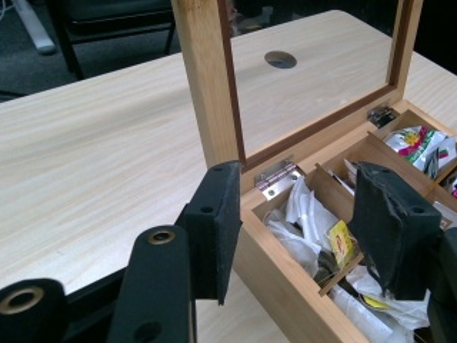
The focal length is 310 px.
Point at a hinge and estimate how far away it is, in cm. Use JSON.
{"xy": [276, 180], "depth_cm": 22.7}
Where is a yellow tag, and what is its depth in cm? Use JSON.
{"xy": [340, 242], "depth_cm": 21.8}
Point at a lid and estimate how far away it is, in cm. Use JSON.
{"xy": [289, 77], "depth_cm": 21.3}
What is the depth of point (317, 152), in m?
0.25
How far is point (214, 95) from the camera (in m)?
0.17
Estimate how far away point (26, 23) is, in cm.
140.2
